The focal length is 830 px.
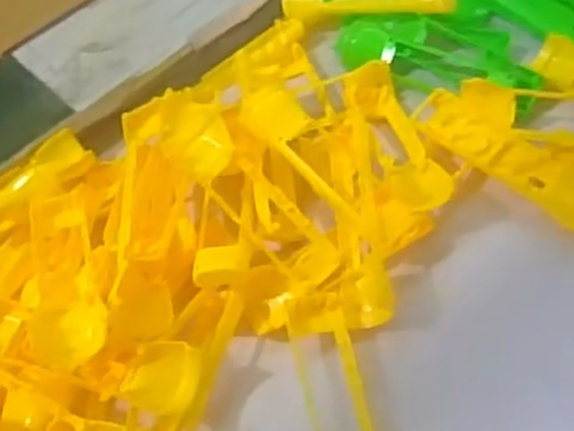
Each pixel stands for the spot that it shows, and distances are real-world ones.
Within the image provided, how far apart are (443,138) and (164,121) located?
22.9cm

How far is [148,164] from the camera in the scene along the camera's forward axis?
67.2 cm

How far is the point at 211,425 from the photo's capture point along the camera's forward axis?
609mm

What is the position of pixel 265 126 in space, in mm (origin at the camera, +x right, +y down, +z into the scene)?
(-17, -71, 664)

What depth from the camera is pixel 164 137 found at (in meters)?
0.666

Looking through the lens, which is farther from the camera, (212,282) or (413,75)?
(413,75)

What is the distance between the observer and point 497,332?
1.956 ft

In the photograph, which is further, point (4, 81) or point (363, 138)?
point (4, 81)

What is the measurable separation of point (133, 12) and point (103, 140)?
0.133 meters

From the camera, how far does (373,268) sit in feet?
1.974

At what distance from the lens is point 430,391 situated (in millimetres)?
582

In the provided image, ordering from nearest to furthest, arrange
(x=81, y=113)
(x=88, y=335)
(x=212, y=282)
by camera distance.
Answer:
(x=88, y=335) < (x=212, y=282) < (x=81, y=113)

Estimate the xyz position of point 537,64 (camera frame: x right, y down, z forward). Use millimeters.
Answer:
(229, -138, 743)

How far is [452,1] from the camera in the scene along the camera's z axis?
73.2cm

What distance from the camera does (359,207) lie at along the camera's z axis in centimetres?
63.4

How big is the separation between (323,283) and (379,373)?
0.266ft

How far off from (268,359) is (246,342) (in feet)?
0.073

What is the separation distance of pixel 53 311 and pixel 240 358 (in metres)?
0.142

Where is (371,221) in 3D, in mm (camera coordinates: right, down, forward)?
(64, 5, 628)

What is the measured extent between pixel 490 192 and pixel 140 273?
0.927 ft

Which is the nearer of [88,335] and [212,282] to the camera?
[88,335]

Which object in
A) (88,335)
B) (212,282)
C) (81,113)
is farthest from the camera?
(81,113)

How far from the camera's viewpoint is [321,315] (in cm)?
61.0
